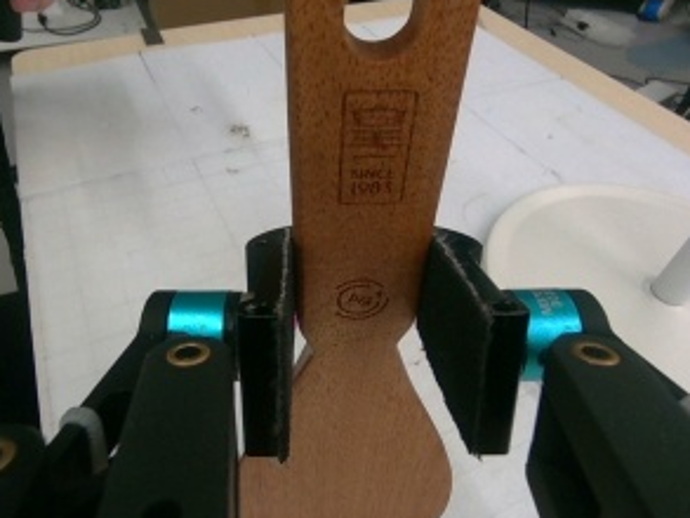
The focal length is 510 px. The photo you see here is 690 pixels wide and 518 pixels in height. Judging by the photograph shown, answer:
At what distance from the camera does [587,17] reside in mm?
2426

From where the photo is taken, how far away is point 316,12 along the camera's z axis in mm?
73

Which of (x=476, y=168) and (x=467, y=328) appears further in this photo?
(x=476, y=168)

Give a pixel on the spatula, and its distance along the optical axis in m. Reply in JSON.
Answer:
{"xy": [373, 206], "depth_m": 0.088}

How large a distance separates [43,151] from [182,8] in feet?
5.207

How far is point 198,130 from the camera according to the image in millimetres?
412

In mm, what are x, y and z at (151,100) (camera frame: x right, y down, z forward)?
(-172, -141, 439)

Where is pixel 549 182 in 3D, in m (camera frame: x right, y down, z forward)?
(0.154, -0.058, 0.399)

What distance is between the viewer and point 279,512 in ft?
0.413

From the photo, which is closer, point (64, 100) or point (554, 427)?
point (554, 427)

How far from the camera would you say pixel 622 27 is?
240.2cm

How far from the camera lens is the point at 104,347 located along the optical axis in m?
0.261

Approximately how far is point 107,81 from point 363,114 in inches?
18.21

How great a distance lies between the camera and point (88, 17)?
5.937ft

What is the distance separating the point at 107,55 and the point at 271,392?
55.4 centimetres

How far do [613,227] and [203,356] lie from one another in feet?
1.128

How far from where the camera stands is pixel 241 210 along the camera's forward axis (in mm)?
346

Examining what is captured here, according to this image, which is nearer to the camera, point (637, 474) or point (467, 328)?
point (637, 474)
